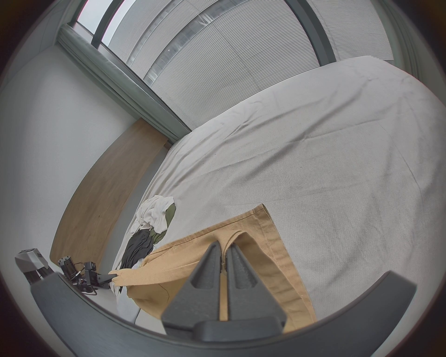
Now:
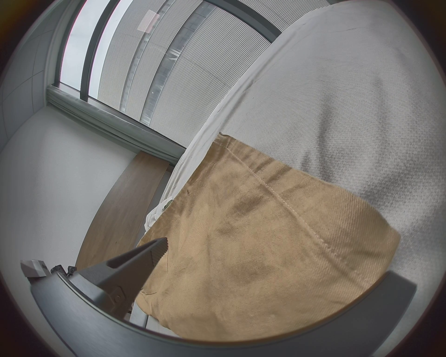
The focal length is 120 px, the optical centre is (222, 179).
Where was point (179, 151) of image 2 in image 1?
[181, 130]
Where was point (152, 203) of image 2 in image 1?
[142, 180]
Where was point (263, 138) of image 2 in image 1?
[300, 255]
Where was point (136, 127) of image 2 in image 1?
[142, 92]
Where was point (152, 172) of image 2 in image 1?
[147, 145]
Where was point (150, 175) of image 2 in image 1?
[145, 148]
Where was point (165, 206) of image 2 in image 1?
[166, 209]
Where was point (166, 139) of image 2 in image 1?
[172, 115]
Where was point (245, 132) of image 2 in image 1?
[287, 226]
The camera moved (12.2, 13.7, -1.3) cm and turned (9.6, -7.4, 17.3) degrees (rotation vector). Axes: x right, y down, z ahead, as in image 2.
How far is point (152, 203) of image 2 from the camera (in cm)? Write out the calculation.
Same point in image 1: (142, 180)
Lens distortion: too large to triangulate
Depth ≈ 102.9 cm
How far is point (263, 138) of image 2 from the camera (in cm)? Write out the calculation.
Same point in image 1: (300, 255)
Lens distortion: too large to triangulate
Depth ≈ 12.0 cm
